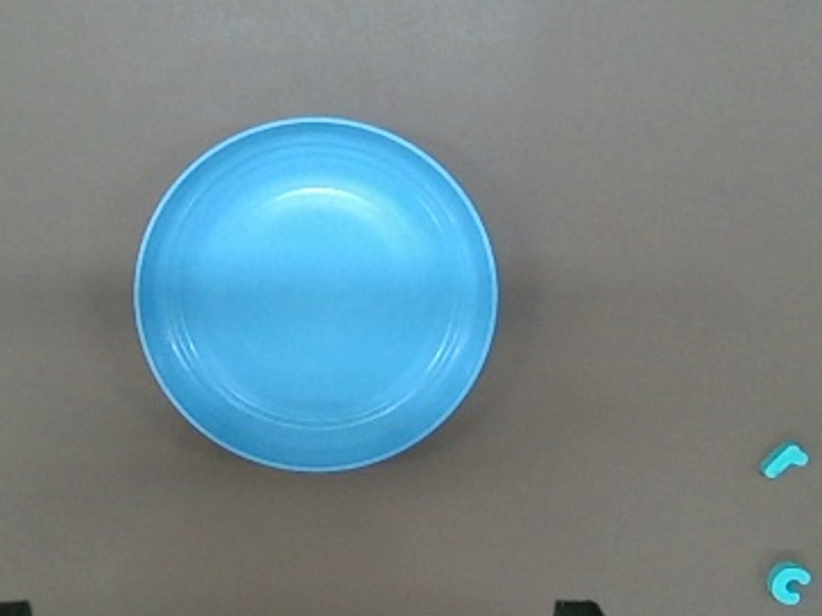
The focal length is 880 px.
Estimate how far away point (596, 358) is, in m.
0.513
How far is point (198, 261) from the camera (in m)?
0.491
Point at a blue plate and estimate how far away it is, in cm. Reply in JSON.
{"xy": [315, 284], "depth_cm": 49.7}
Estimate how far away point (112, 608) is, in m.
0.536
